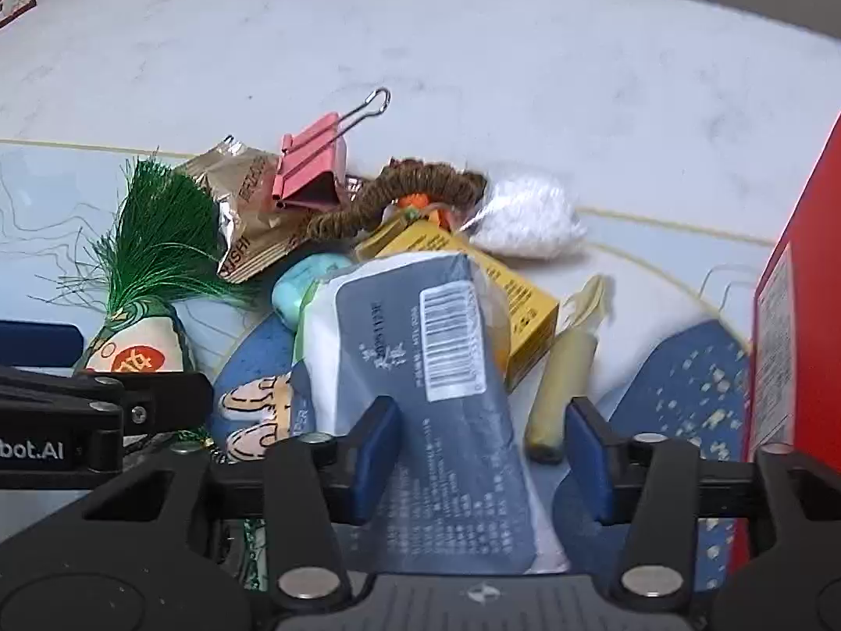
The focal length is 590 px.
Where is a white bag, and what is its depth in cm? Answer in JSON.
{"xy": [528, 212], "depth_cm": 25.4}
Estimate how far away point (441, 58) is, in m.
0.381
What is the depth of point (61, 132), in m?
0.343
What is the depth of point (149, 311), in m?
0.203
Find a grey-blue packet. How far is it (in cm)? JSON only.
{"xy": [433, 374], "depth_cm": 15.8}
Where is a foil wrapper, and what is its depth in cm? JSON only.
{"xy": [244, 212], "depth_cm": 23.5}
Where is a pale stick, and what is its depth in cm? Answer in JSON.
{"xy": [565, 367], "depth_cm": 20.9}
